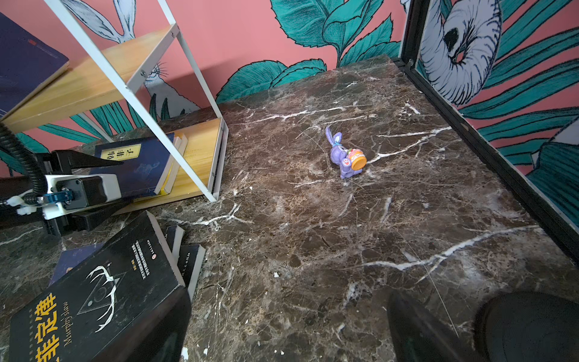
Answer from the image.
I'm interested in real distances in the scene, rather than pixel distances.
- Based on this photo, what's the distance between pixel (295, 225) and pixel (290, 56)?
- About 0.439 meters.
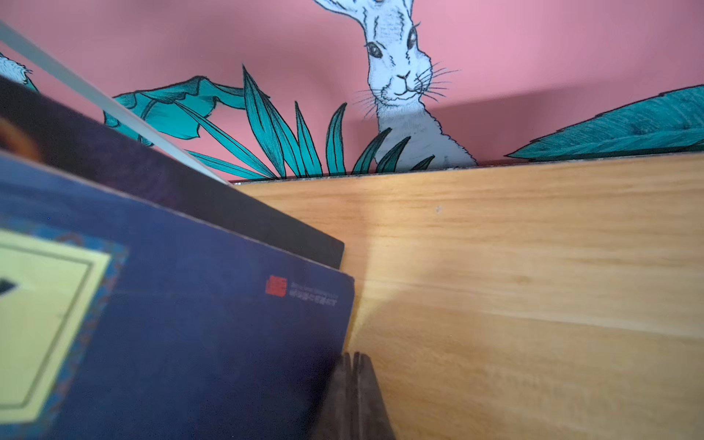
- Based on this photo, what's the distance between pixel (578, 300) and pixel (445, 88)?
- About 0.239 meters.
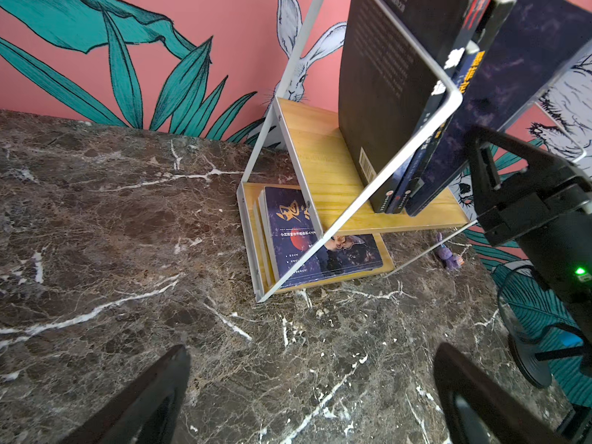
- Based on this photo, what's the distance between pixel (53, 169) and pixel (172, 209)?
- About 0.164 meters.
